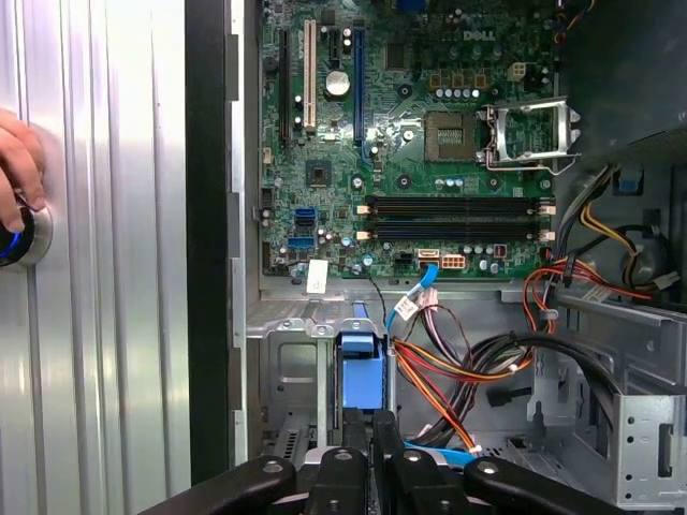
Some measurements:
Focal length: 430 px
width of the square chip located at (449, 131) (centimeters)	4.0
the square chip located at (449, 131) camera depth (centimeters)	35.2
